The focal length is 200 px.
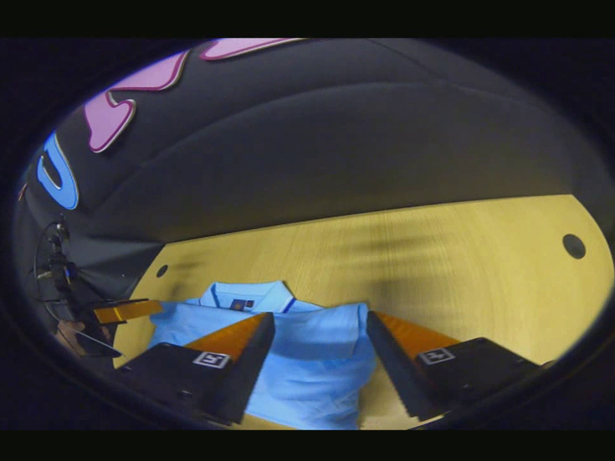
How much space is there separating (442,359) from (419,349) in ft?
0.067

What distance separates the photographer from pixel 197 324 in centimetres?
22.3

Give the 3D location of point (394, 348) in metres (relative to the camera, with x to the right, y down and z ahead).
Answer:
(0.050, 0.075, 0.081)

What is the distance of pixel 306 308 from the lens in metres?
0.213

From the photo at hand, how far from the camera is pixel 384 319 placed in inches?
4.76

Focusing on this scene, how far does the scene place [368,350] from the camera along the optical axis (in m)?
0.143

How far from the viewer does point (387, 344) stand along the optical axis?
0.298 feet

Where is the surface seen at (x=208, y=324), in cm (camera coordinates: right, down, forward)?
(-14.7, 15.0, 22.0)

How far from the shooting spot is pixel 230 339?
9.5 centimetres

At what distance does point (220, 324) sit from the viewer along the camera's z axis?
21.5 centimetres

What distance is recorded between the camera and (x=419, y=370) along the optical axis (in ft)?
0.165

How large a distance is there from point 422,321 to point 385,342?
0.090 metres

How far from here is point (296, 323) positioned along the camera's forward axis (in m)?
0.192

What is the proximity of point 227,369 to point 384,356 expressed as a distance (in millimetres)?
95

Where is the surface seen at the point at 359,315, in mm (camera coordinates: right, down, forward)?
(53, 99, 176)
